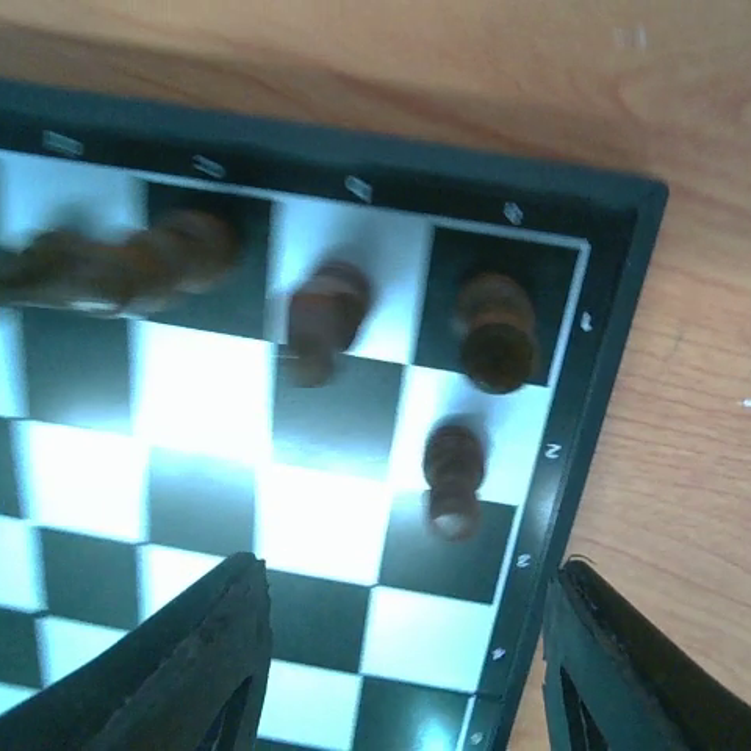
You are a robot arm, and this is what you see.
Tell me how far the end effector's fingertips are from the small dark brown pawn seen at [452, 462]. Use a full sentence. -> Measured from the fingertips, the small dark brown pawn seen at [452, 462] is 43 millimetres away.
